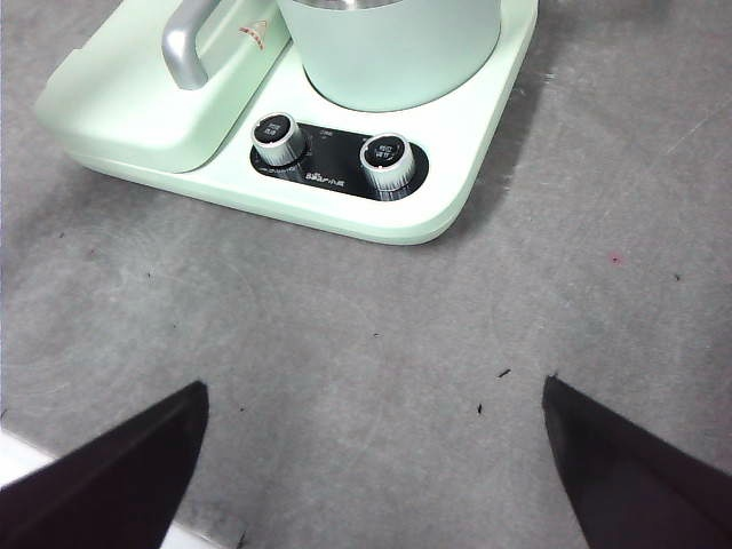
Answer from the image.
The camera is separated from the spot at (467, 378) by 32.3 cm.
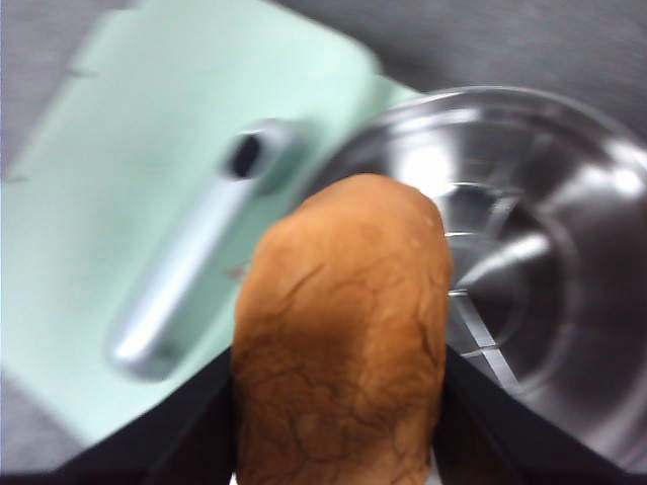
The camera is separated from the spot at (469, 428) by 8.2 cm.
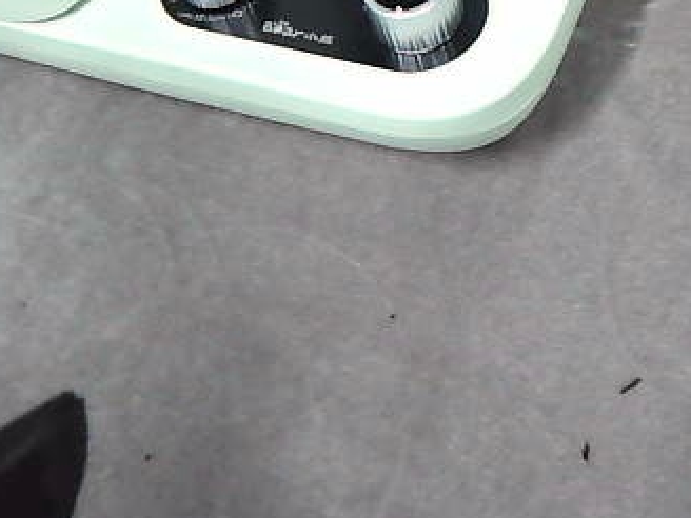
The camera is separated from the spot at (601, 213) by 34.9 cm.
